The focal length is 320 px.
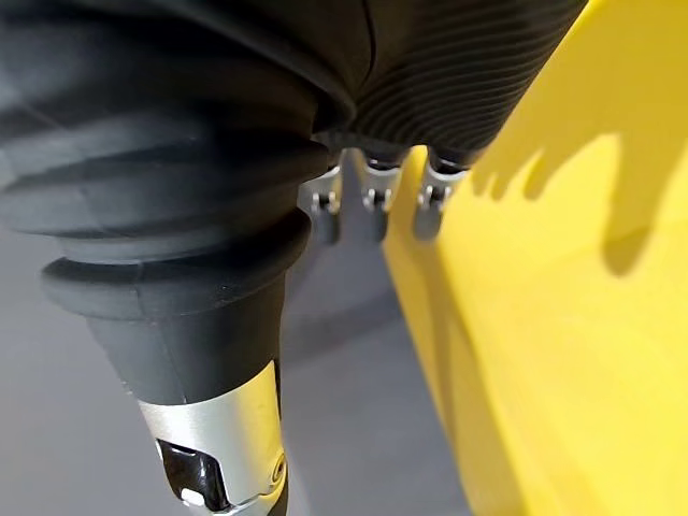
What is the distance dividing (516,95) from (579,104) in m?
0.07

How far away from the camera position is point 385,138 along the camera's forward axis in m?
0.10

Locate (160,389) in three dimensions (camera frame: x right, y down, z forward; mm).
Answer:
(-37, 25, 69)

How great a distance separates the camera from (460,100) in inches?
3.33

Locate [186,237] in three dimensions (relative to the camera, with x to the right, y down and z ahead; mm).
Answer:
(-24, -5, 53)

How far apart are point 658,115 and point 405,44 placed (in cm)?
10.2

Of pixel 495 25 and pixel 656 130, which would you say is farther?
pixel 656 130

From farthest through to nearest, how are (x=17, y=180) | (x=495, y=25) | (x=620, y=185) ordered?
(x=620, y=185) → (x=495, y=25) → (x=17, y=180)

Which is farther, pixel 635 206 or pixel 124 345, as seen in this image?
pixel 635 206

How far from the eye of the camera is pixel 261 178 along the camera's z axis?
0.178 feet

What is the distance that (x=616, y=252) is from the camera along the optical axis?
13.5 centimetres

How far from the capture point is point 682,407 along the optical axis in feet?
0.41

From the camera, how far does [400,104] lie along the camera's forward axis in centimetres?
8.5

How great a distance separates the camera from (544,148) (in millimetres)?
152

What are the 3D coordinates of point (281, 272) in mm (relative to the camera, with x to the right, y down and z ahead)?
(-11, 1, 66)

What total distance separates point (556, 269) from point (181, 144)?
0.599 feet

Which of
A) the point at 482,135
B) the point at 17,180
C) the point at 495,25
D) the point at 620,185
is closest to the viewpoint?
the point at 17,180

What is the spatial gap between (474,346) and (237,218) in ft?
0.93

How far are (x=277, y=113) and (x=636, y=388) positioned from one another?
187 mm

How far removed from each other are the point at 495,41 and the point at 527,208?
124 mm

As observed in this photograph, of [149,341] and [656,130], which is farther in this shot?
[656,130]

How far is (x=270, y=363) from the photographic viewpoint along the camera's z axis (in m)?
0.08

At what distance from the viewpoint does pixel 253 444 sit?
7.7cm
